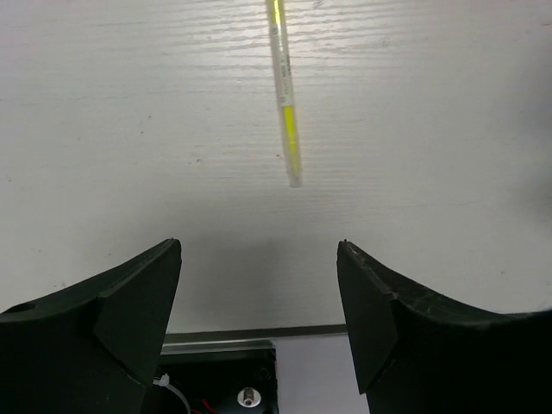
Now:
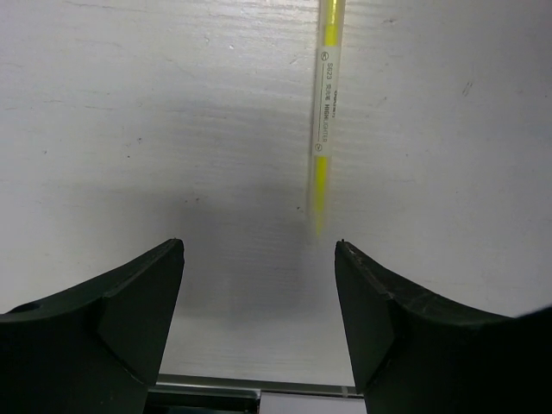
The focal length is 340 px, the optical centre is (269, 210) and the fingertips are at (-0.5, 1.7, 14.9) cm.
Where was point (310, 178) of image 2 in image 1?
[282, 126]
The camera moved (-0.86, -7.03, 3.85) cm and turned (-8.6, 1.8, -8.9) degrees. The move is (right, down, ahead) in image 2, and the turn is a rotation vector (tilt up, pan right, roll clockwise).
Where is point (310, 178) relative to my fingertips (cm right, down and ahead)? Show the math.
Match in image 1: (282, 126)
Lens distortion: small
Without the rotation = (282, 126) rotated by (8.6, -1.8, 8.9) degrees = (289, 72)
Disparity in y = 72 - 178 = -106 px
Pixels from centre = 72 - 210 = -138 px
Depth = (focal length * move down - pixels from centre * move ahead) / disparity = (340 * (-7.03) - (-138) * 3.85) / (-106) = (-2390.2 - (-531.3)) / (-106) = -1858.9 / (-106) = 17.5 cm
Right of the camera = (x - centre x) * depth / focal length = (310 - 269) * 17.5 / 340 = 2.1 cm
Down from the camera = (y - centre y) * depth / focal length = (178 - 210) * 17.5 / 340 = -1.6 cm
Offset = (right, down, depth) - fingertips = (2.1, -1.6, 17.5) - (-0.5, 1.7, 14.9) = (2.6, -3.3, 2.6) cm
Between the fingers? no
